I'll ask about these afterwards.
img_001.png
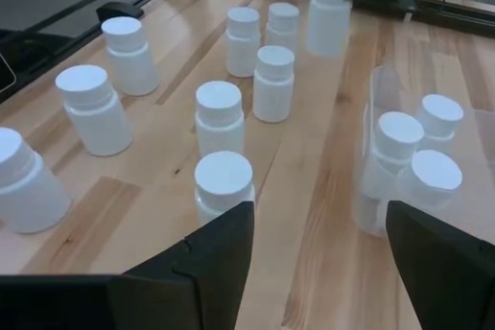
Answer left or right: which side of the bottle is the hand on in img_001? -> right
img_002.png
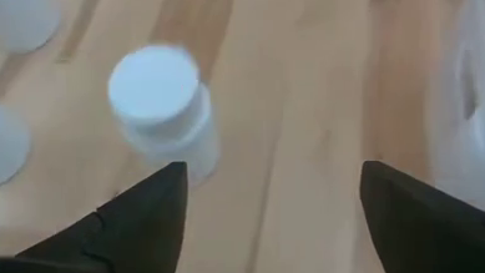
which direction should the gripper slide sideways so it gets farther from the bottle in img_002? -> right
